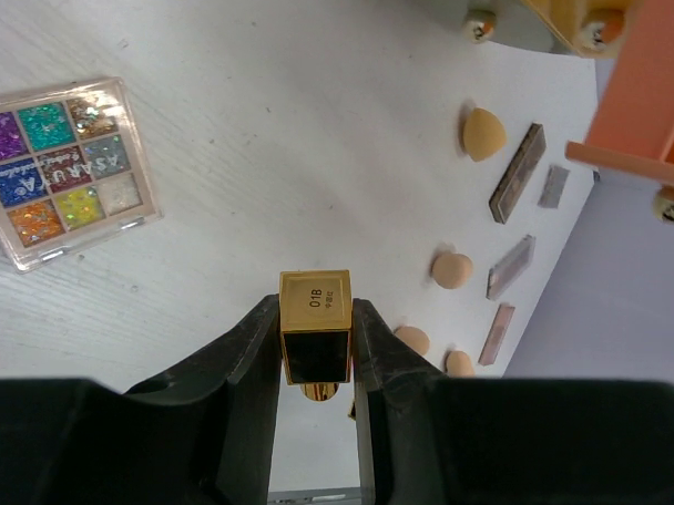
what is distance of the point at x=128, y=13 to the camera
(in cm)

19.7 cm

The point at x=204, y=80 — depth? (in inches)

9.2 in

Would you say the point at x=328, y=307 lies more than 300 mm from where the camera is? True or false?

False

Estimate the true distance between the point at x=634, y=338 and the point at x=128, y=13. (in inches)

37.3 in

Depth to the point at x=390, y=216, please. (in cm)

40.0 cm

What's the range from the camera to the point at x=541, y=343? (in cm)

89.2 cm

